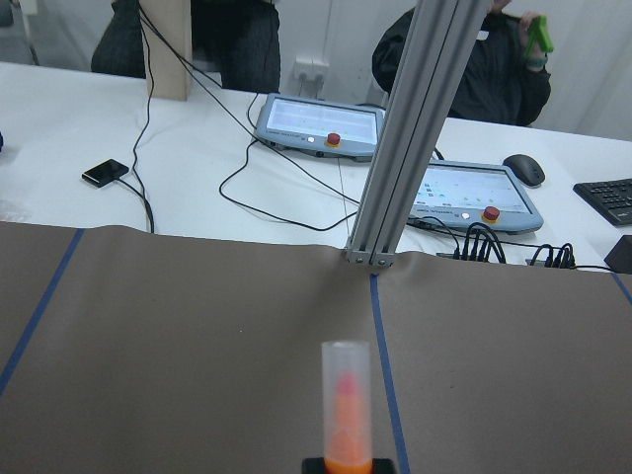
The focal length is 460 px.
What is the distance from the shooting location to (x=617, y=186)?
1.06 meters

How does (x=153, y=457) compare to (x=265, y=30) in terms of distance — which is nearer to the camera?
(x=153, y=457)

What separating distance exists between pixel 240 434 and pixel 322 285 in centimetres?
21.2

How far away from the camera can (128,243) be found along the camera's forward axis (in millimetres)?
590

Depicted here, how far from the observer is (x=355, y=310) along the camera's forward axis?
0.58 metres

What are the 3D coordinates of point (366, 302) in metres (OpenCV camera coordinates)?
(0.065, 0.082, 0.588)

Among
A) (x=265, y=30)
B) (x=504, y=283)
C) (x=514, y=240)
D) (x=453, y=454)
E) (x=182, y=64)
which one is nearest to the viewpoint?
(x=453, y=454)

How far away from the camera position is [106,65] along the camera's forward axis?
110.2cm

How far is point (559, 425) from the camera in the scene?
51.2cm

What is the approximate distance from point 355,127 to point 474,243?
382 mm

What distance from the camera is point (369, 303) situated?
23.12 inches

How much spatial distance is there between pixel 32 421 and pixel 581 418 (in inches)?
22.75

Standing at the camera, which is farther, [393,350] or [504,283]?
[504,283]

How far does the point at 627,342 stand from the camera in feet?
2.02

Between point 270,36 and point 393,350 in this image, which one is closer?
point 393,350

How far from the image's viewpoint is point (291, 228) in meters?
0.82

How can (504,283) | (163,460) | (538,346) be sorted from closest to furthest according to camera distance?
1. (163,460)
2. (538,346)
3. (504,283)

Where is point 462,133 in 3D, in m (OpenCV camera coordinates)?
(0.364, -0.262, 1.140)

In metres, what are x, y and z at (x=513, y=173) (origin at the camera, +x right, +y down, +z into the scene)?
(0.442, -0.148, 1.029)

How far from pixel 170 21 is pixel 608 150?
1129mm

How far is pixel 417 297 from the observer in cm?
60.8

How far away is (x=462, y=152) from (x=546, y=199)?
21.2cm

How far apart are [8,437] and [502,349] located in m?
0.54
